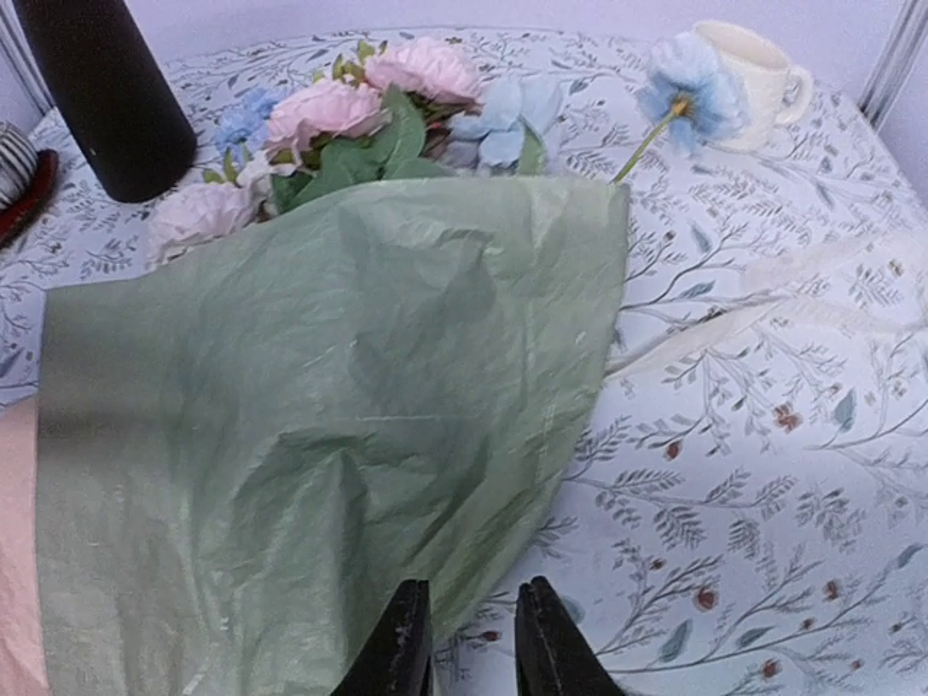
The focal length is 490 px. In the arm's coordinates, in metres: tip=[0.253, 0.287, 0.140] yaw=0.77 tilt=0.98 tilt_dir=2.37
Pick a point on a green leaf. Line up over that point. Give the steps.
Green leaf: pixel (400, 138)
Where the gripper would land: (482, 603)
Gap right in the image ≈ -0.034 m
Gap up in the image ≈ 0.209 m
Image right, in the arm's axes = (cos(yaw), sin(yaw)) = (cos(0.77), sin(0.77)) = (0.718, 0.696)
Image up, in the arm's axes = (-sin(yaw), cos(yaw)) = (-0.696, 0.718)
Move = gap right * image right + gap up * image up = -0.034 * (0.718, 0.696) + 0.209 * (-0.696, 0.718) = (-0.170, 0.126) m
New position = tip + move = (0.253, 0.287) + (-0.170, 0.126) = (0.083, 0.413) m
Distance to move = sqrt((-0.170)^2 + 0.126^2) = 0.212 m
Already lined up (within 0.02 m)? 0.212 >= 0.02, so no
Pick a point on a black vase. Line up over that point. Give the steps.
Black vase: pixel (123, 116)
Where the gripper would land: (482, 603)
Gap right in the image ≈ -0.261 m
Gap up in the image ≈ 0.298 m
Image right, in the arm's axes = (cos(yaw), sin(yaw)) = (cos(0.77), sin(0.77)) = (0.718, 0.696)
Image up, in the arm's axes = (-sin(yaw), cos(yaw)) = (-0.696, 0.718)
Move = gap right * image right + gap up * image up = -0.261 * (0.718, 0.696) + 0.298 * (-0.696, 0.718) = (-0.395, 0.032) m
New position = tip + move = (0.253, 0.287) + (-0.395, 0.032) = (-0.142, 0.319) m
Distance to move = sqrt((-0.395)^2 + 0.032^2) = 0.396 m
Already lined up (within 0.02 m)? 0.396 >= 0.02, so no
